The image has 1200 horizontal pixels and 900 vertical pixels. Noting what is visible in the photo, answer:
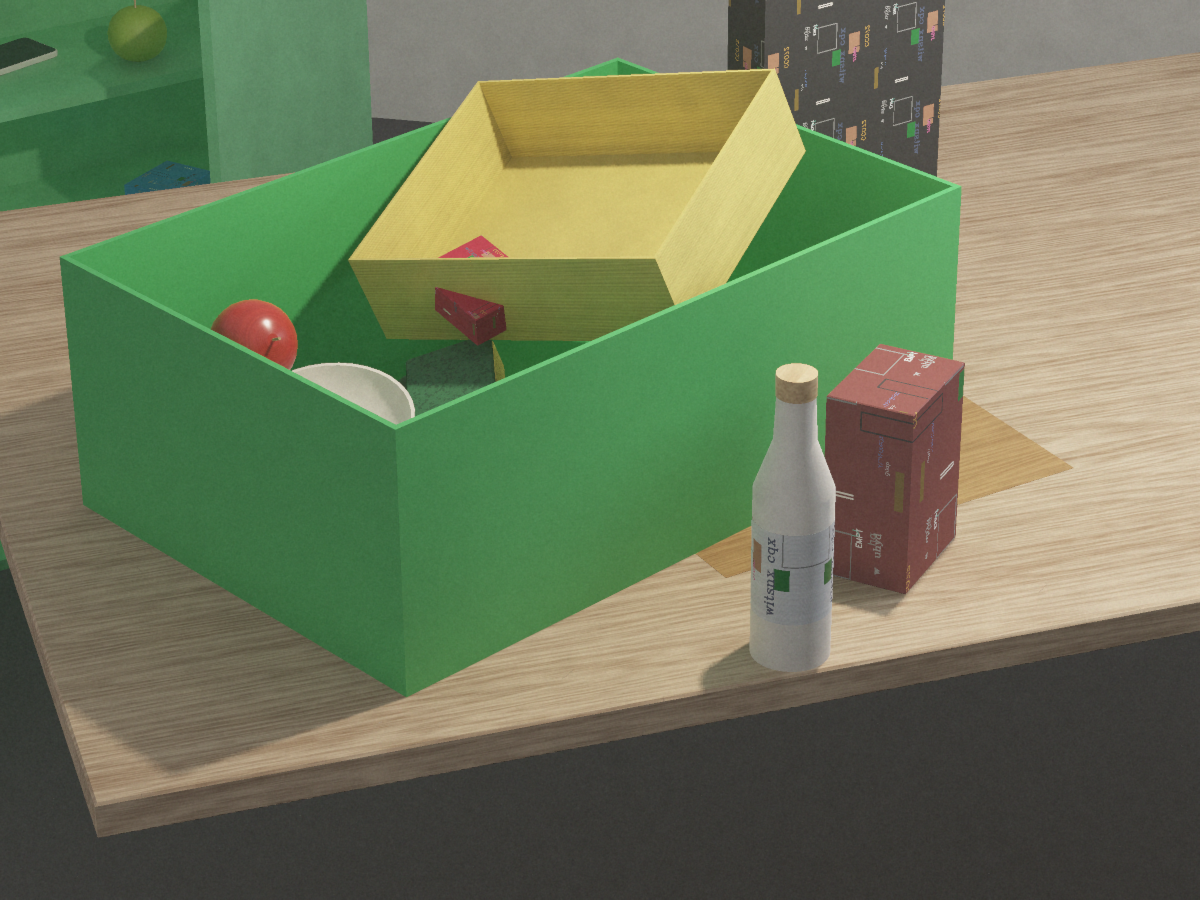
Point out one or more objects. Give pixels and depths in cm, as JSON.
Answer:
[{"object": "bin", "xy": [582, 201], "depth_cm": 264.4}, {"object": "box", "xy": [894, 465], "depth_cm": 238.9}]

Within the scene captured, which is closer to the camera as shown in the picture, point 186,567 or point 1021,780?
point 186,567

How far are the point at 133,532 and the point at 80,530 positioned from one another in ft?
0.145

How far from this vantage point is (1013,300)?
9.491ft

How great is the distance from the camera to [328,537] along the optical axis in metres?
2.318

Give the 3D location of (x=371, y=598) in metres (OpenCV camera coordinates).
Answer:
(-0.165, 0.107, 2.303)

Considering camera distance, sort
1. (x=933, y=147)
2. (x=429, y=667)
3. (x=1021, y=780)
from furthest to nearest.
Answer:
1. (x=1021, y=780)
2. (x=933, y=147)
3. (x=429, y=667)

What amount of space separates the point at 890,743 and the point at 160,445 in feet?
4.751

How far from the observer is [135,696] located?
2317 millimetres

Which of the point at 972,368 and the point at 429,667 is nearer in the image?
the point at 429,667

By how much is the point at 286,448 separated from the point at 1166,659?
1.791 meters

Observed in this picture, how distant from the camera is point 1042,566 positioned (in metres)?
2.473

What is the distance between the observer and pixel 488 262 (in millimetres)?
2476

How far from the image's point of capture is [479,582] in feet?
7.630

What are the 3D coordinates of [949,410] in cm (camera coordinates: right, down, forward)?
(26.7, -3.0, 243.2)

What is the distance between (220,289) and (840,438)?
536 millimetres

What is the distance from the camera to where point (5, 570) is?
404.5 centimetres

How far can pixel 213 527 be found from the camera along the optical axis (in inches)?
95.73
